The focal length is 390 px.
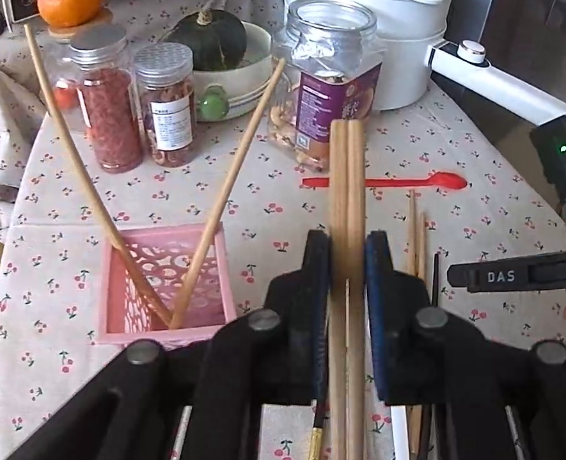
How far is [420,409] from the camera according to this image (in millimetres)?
257

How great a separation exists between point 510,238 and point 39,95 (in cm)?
66.0

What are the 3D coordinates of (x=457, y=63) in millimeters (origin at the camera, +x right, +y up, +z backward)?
(204, 192, -398)

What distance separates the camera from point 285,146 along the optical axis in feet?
1.387

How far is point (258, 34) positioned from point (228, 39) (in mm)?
69

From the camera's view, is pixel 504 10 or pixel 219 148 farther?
pixel 504 10

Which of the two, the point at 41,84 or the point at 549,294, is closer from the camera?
the point at 41,84

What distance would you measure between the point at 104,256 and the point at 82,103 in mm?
194

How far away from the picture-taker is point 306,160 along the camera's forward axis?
0.414 m

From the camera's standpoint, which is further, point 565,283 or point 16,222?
point 16,222

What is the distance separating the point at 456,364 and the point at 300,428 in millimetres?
220

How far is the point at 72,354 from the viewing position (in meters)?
0.273

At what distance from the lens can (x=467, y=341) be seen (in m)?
0.072

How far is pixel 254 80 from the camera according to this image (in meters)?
0.426

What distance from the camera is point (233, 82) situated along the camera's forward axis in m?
0.409

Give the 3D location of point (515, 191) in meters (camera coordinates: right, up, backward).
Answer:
(0.273, 0.036, -0.405)

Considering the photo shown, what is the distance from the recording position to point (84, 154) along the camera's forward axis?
41.2cm

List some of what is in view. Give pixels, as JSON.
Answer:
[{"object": "pink basket", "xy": [165, 292]}]
